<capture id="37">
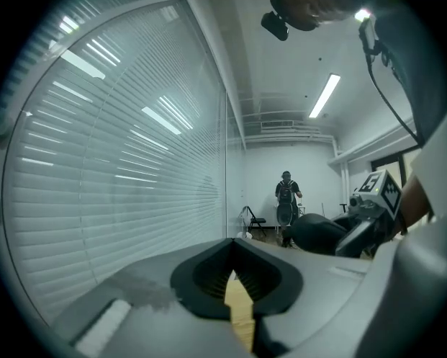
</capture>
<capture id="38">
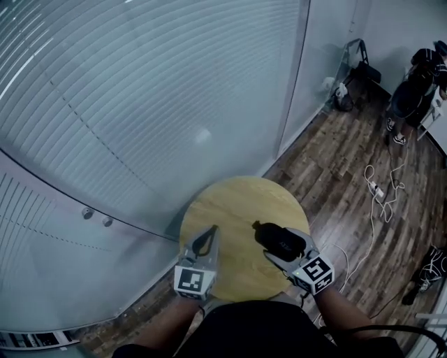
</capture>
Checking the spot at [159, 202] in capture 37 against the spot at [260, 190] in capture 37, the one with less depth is the spot at [159, 202] in capture 37.
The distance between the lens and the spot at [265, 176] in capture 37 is 3.3 m.
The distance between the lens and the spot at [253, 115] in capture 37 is 2.8 m.
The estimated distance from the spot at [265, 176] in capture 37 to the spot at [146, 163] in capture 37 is 3.4 m.
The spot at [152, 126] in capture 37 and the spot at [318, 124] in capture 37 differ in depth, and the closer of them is the spot at [152, 126] in capture 37.
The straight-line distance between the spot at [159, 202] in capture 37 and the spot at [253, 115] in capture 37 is 3.3 m.
